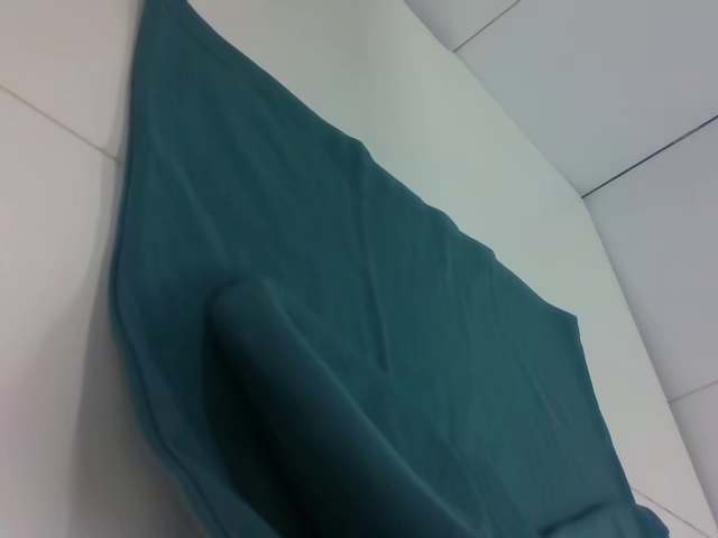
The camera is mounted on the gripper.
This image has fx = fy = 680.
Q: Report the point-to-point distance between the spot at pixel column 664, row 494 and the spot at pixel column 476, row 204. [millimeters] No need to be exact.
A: 354 mm
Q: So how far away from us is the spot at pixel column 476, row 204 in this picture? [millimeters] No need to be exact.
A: 693 mm
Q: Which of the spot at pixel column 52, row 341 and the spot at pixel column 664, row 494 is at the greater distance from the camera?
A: the spot at pixel column 664, row 494
